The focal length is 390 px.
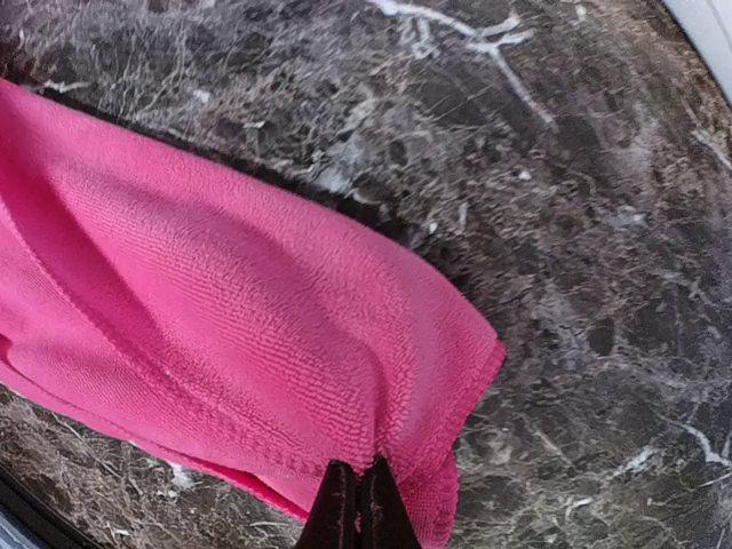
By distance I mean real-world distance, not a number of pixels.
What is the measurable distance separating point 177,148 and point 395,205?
0.09 metres

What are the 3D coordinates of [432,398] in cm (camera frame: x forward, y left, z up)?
(10.5, -2.2, -3.5)

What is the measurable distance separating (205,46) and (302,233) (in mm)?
104

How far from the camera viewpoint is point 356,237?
12.5cm

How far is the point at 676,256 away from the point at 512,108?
0.11m

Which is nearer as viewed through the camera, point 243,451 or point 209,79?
point 243,451

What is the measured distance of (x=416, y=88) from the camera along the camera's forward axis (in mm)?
144

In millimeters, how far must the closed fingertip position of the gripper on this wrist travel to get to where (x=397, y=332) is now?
41

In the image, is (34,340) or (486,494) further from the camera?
(486,494)

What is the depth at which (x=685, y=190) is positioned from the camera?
14.2 centimetres

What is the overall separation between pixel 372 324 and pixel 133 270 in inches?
3.35

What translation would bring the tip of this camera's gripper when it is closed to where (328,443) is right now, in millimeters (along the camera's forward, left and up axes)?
(3, 7, 8)

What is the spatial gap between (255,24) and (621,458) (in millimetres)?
269

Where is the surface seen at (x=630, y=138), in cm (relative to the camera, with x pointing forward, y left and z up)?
(14.2, -12.6, 6.2)

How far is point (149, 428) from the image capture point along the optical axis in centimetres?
12.0

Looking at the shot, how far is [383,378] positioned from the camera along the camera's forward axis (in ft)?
0.34

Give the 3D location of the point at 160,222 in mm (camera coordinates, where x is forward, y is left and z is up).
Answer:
(121, 66, 18)

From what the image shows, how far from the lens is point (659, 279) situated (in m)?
0.14

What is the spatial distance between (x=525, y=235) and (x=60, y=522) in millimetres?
308

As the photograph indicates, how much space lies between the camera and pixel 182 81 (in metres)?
0.15

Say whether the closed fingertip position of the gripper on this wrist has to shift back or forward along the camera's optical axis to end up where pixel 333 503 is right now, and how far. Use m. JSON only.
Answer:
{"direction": "back", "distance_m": 0.023}

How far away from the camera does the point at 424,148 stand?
146mm

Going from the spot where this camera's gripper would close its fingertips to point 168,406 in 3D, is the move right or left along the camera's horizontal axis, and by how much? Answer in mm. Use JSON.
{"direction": "left", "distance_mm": 63}

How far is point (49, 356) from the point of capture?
0.413 ft
